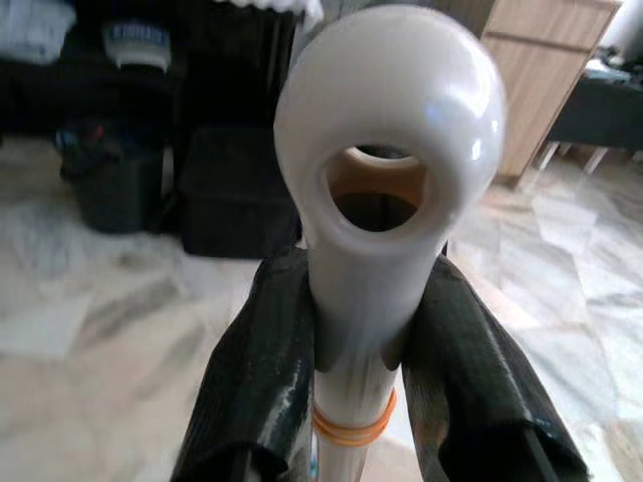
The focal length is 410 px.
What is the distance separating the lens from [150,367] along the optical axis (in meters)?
0.898

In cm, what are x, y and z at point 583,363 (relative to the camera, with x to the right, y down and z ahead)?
(76.5, 37.0, 120.3)

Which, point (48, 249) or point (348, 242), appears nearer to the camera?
point (348, 242)

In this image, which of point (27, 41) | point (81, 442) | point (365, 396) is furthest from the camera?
point (27, 41)

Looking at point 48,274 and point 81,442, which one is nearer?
point 81,442

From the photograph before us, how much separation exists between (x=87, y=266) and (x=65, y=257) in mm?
68

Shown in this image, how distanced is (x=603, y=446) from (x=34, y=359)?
1.348 m

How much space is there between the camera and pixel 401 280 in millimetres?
64

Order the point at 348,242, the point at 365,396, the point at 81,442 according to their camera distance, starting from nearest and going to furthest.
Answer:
1. the point at 348,242
2. the point at 365,396
3. the point at 81,442

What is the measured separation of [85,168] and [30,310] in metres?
0.364

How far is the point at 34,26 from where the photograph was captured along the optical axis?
1.011 meters

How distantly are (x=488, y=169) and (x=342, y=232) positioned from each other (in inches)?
0.93

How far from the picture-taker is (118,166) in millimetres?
1020

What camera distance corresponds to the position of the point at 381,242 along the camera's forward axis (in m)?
0.060

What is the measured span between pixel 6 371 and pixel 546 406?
1.079m

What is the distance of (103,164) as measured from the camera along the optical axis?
1.015 metres

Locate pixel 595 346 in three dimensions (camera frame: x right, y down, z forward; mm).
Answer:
(844, 339, 1268)

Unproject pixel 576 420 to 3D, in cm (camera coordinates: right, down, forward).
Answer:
(64.6, 47.0, 104.6)

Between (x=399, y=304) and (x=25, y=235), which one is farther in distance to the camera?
(x=25, y=235)

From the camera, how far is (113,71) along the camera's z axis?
3.527ft

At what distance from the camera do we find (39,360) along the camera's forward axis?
0.864 metres

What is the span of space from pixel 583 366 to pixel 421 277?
139.9 cm

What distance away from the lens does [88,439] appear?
2.624 feet
